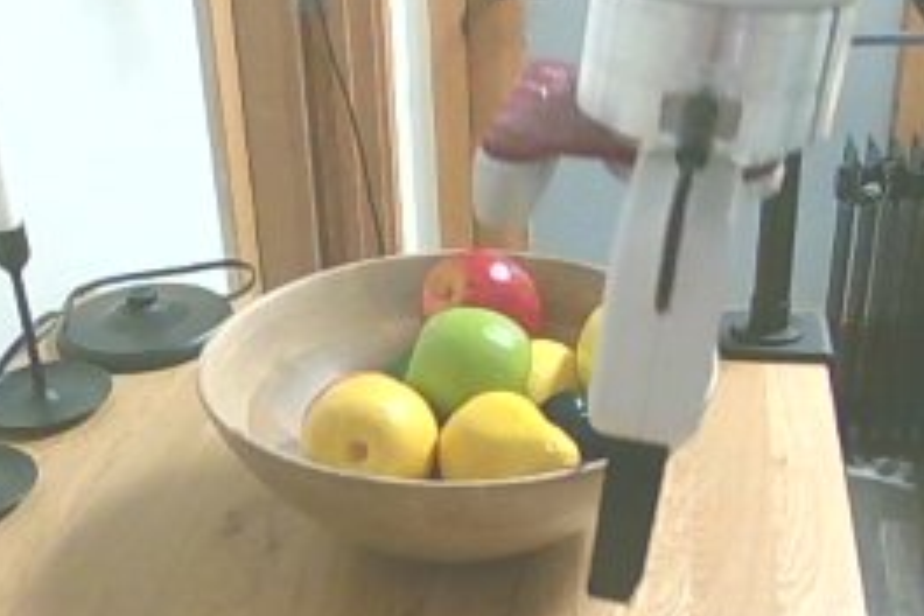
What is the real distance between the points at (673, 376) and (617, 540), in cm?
10.8
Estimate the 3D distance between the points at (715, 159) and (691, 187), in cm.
4.2
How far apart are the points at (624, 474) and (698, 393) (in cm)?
7.5
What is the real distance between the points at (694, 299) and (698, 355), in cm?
1.7
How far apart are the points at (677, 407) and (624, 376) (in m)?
0.019
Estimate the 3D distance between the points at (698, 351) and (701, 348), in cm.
0.2
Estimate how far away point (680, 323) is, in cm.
41.2
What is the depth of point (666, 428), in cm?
43.1
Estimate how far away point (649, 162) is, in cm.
43.5
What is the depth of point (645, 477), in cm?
48.7
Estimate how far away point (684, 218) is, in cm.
39.7
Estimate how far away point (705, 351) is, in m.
0.414
